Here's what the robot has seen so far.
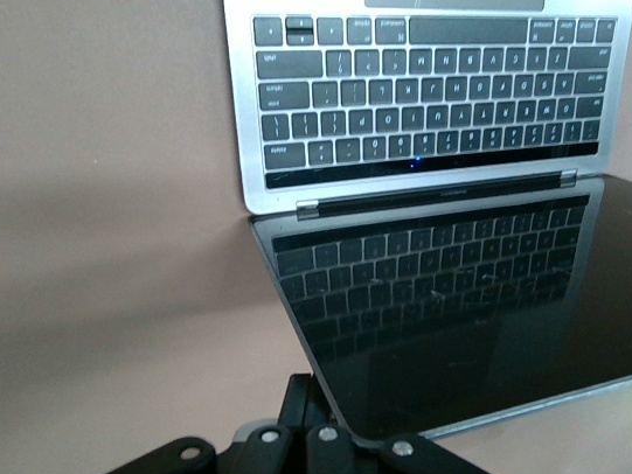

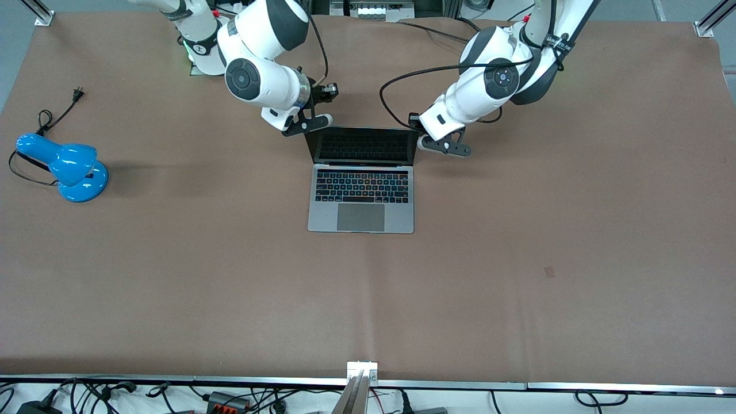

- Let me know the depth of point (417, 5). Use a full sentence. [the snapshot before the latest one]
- The camera sees point (417, 5) at a depth of 280 mm.
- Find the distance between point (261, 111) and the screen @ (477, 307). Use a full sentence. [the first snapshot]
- A straight line from point (261, 111) to the screen @ (477, 307) would be 172 mm long.
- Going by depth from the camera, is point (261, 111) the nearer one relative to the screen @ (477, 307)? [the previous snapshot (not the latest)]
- nope
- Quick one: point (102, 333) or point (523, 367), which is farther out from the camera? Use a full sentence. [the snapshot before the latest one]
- Of point (523, 367) and point (102, 333), the one farther from the camera is point (102, 333).
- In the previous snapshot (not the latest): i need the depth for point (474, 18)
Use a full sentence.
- Relative to the camera, point (474, 18) sits at a depth of 293 mm.
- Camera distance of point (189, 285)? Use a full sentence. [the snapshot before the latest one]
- Point (189, 285) has a depth from the camera of 306 mm.
